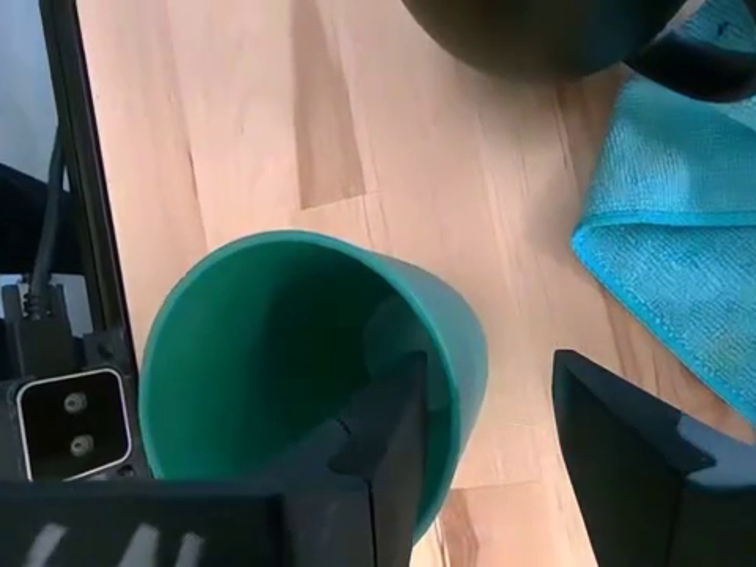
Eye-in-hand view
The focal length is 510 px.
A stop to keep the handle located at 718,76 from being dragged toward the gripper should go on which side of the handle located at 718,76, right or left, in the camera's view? Left.
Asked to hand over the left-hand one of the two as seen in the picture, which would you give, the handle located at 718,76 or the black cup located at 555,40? The black cup.
